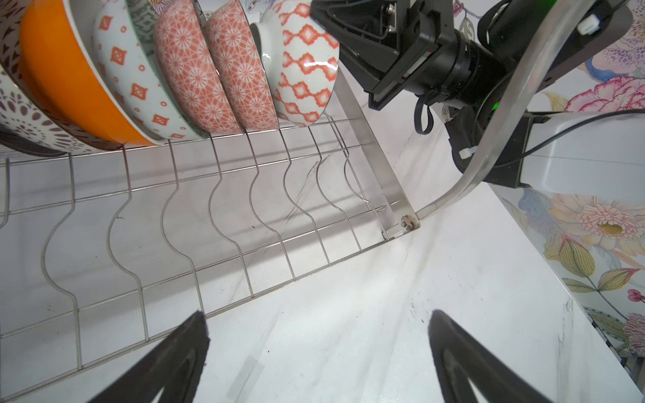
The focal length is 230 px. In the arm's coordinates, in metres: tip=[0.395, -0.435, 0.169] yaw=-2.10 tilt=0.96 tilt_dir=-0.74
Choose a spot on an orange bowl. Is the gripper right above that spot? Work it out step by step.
Orange bowl: pixel (61, 72)
Spot straight below the gripper: (272, 321)
Error right in the picture ≈ -0.160 m
Error up in the picture ≈ 0.135 m
Picture right, in the arm's axes = (cos(yaw), sin(yaw)) = (cos(-2.10), sin(-2.10)) = (-0.505, -0.863)
Picture up, in the arm's axes = (-sin(yaw), cos(yaw)) = (0.863, -0.505)
Move = error right × picture right + error up × picture up = -0.160 × (-0.505, -0.863) + 0.135 × (0.863, -0.505) = (0.197, 0.070) m
Goal = tip + move = (0.395, -0.435) + (0.197, 0.070) = (0.592, -0.365) m
Length of the move = √(0.197² + 0.070²) = 0.209 m
Lined up (within 0.02 m)? 0.209 ≥ 0.02, so no
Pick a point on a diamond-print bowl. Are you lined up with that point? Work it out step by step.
Diamond-print bowl: pixel (124, 24)
Spot straight below the gripper: (272, 321)
Error right in the picture ≈ -0.131 m
Error up in the picture ≈ 0.169 m
Picture right, in the arm's axes = (cos(yaw), sin(yaw)) = (cos(-2.10), sin(-2.10)) = (-0.505, -0.863)
Picture up, in the arm's axes = (-sin(yaw), cos(yaw)) = (0.863, -0.505)
Move = error right × picture right + error up × picture up = -0.131 × (-0.505, -0.863) + 0.169 × (0.863, -0.505) = (0.212, 0.028) m
Goal = tip + move = (0.395, -0.435) + (0.212, 0.028) = (0.607, -0.407) m
Length of the move = √(0.212² + 0.028²) = 0.214 m
Lined up (within 0.02 m)? 0.214 ≥ 0.02, so no
